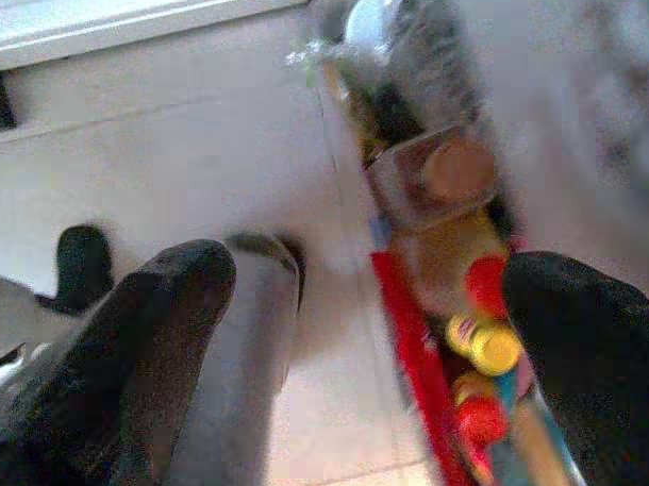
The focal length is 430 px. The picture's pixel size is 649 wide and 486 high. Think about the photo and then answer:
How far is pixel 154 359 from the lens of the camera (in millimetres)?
67

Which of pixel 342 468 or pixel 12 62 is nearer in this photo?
pixel 12 62

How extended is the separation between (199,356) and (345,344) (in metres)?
0.579

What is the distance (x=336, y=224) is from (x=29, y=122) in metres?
0.462

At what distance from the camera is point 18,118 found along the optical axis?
0.603 m

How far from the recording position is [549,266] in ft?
0.292

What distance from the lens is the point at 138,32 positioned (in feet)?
1.783

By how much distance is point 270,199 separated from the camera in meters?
0.624

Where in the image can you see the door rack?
(417,357)

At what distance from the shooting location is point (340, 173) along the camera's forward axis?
62.3 cm

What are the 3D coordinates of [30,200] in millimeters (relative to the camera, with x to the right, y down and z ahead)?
(-422, -61, 611)

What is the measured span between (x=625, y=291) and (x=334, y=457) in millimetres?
682

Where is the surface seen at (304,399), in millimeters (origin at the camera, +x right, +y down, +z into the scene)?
(-30, 239, 661)

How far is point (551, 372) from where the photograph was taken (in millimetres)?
86

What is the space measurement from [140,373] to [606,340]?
73mm

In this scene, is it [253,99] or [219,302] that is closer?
[219,302]

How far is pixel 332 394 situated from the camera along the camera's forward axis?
662 millimetres
